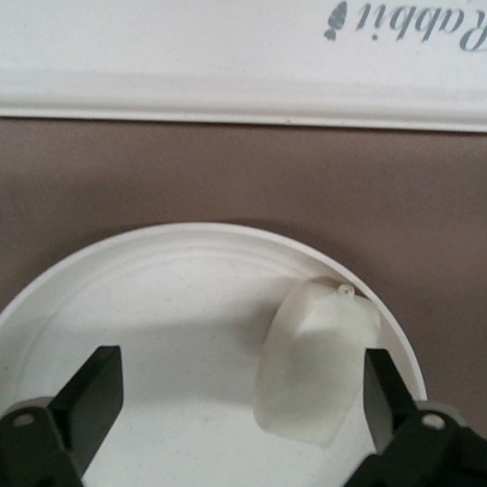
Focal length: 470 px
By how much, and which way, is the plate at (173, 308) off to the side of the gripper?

left by 3.3 centimetres

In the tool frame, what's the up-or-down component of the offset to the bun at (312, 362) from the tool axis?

up by 0.3 centimetres

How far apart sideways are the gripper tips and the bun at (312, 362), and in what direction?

right by 2.5 centimetres

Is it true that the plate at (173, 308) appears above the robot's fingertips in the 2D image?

yes

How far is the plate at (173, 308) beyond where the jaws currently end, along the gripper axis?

4.2 centimetres

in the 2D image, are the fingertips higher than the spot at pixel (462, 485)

yes

